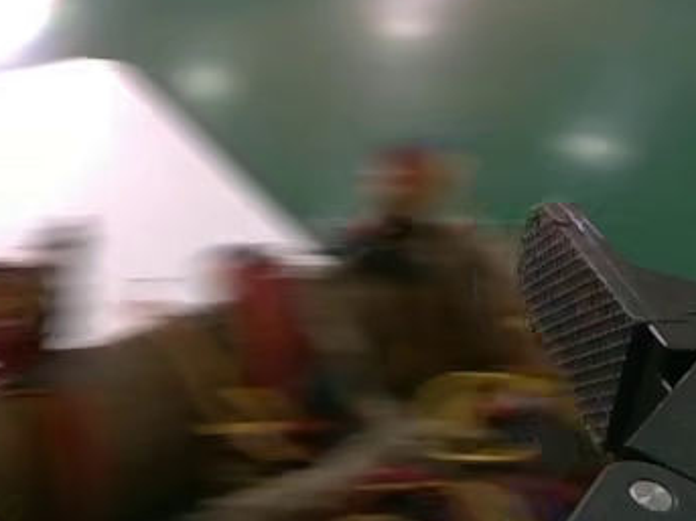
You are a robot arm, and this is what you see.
3D dist pixel x=214, y=459 to pixel x=173, y=469 (cm): 2.0
pixel x=122, y=447 → pixel x=102, y=392 length (cm): 2.8
depth at pixel x=173, y=469 (cm): 41.1
pixel x=299, y=299 depth (from camera) (cm): 41.7
pixel x=102, y=392 depth value (cm): 39.6
pixel x=122, y=447 depth estimate (cm): 40.5
depth at pixel x=214, y=459 (cm): 41.0
